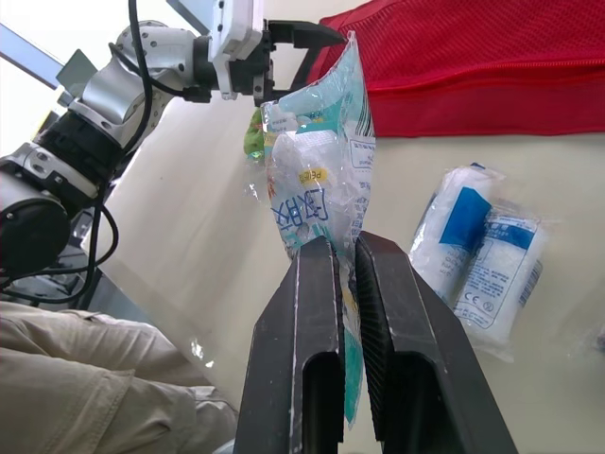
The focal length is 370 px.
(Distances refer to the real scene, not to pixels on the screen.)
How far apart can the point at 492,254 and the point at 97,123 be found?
1.094 ft

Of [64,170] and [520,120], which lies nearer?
[520,120]

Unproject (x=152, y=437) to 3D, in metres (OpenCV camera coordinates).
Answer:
(-0.248, 0.349, 0.605)

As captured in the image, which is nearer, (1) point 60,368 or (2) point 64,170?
(2) point 64,170

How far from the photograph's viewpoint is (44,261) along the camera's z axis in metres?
0.315

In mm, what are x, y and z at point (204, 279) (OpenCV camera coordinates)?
(-105, 56, 398)

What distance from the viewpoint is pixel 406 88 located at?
29.9 centimetres

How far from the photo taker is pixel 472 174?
22.1 centimetres

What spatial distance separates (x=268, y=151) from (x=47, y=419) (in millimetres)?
584

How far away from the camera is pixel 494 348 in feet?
0.633

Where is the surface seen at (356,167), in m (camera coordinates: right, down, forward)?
(0.015, -0.017, 0.102)

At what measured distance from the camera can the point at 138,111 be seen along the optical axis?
1.124ft

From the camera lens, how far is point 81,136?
1.067ft

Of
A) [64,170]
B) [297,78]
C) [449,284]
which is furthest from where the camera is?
[297,78]

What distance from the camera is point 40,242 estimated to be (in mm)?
304

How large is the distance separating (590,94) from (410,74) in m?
0.140

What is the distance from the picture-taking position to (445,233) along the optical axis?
21.3 centimetres

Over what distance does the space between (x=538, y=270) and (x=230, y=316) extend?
10.06 inches

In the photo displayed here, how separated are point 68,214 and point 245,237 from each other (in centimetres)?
16.3

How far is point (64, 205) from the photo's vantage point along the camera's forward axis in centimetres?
32.4

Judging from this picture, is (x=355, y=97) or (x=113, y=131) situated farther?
(x=113, y=131)

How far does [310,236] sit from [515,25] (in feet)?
0.869

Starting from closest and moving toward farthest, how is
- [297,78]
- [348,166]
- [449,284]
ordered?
[348,166] → [449,284] → [297,78]
